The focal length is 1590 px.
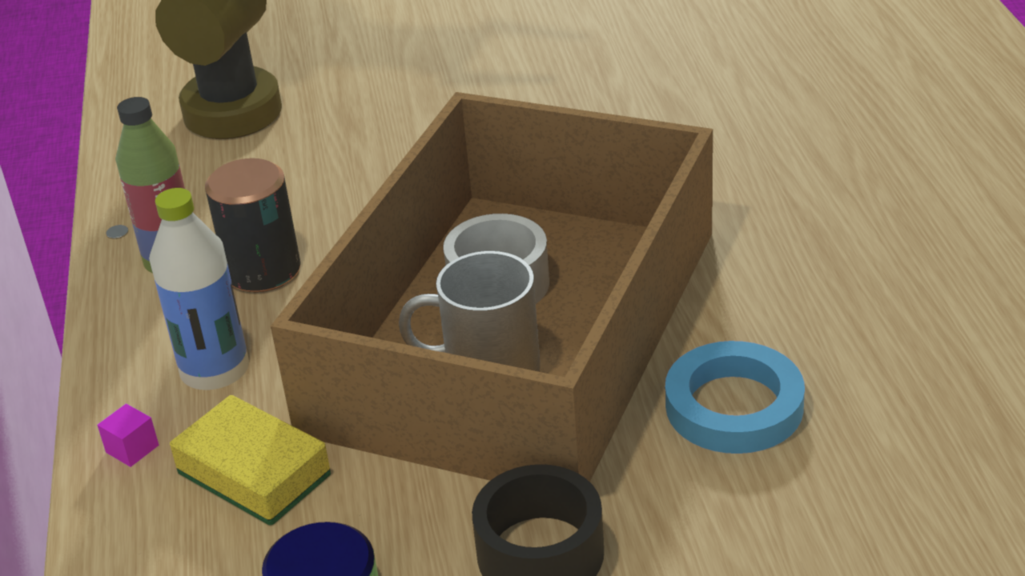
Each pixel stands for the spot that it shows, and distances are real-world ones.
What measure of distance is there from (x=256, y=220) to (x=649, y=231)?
371mm

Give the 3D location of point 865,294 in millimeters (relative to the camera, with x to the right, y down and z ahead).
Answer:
(322, 5, 1449)

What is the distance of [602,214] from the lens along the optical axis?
1.56m

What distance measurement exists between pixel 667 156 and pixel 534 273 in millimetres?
173

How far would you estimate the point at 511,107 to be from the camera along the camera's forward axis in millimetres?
1526

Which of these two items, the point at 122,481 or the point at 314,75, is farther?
the point at 314,75

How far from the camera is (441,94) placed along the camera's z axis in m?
1.79

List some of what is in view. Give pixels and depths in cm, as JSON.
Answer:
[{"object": "sponge", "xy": [251, 459], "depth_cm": 127.9}, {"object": "block", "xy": [128, 434], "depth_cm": 131.9}]

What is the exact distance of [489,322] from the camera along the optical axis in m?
1.32

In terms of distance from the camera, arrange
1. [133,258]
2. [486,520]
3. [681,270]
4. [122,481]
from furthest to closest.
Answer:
[133,258] > [681,270] > [122,481] > [486,520]

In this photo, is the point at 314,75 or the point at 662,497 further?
the point at 314,75

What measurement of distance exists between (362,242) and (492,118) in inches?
8.95

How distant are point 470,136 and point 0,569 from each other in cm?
92.8

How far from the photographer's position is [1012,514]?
1.22m

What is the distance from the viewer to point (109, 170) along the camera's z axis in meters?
1.71

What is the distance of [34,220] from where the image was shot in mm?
3326

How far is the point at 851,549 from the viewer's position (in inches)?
47.45

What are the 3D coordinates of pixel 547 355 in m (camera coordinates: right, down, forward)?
(0.031, 0.060, 1.407)
